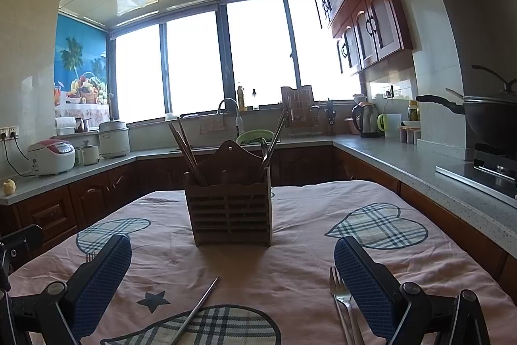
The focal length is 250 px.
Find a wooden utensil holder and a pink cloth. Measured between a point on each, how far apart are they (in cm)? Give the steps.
Wooden utensil holder: pixel (227, 214), depth ≈ 42.4 cm
Pink cloth: pixel (282, 280), depth ≈ 30.8 cm
Difference in the image plane ≈ 10.8 cm
Depth difference = 42.4 - 30.8 = 11.6 cm
Straight-line distance = sqrt(difference in the image plane^2 + depth difference^2) = sqrt(10.8^2 + 11.6^2) = 15.8 cm
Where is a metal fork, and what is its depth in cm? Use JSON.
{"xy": [341, 298], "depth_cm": 24.5}
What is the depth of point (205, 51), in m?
2.307
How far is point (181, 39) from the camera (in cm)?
232.8
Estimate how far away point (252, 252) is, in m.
0.397
